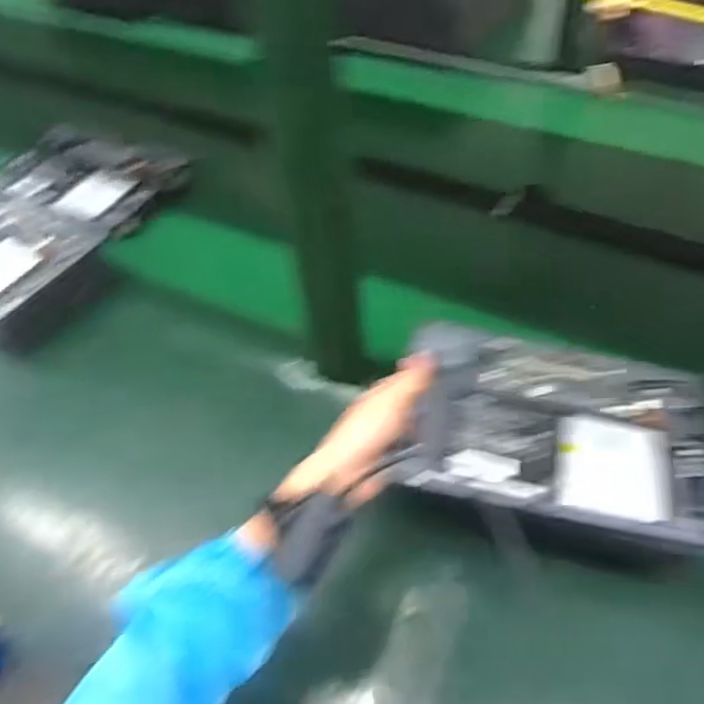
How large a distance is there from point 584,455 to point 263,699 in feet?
1.11

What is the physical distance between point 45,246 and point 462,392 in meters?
0.54

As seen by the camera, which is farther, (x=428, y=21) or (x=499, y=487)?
(x=428, y=21)

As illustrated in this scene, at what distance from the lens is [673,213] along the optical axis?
3.683 feet

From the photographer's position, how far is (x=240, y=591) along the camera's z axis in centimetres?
41.9

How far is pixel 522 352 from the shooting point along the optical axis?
1.907 feet

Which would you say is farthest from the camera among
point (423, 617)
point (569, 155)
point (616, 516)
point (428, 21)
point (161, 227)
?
point (428, 21)

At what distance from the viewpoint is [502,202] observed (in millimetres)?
880

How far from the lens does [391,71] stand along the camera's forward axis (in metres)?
1.22

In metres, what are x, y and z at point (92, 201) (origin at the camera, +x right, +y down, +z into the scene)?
(-0.345, -0.198, 0.917)

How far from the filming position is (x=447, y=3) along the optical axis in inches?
52.68

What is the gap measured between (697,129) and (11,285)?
1199 millimetres

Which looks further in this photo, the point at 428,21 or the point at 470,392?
the point at 428,21

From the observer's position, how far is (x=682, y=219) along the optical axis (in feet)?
3.67

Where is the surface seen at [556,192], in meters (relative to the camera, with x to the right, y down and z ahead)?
(0.368, -0.283, 1.197)

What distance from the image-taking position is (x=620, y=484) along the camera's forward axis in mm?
497

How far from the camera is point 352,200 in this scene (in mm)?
984

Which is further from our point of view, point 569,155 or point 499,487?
point 569,155

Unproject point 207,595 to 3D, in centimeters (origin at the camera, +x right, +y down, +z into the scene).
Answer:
(-9.2, 15.7, 41.5)

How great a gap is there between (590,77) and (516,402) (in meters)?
0.72

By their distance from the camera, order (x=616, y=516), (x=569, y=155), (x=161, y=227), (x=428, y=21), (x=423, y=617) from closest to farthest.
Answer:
1. (x=616, y=516)
2. (x=423, y=617)
3. (x=161, y=227)
4. (x=569, y=155)
5. (x=428, y=21)

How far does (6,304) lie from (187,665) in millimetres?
531

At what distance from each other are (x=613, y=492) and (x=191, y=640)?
32.5cm
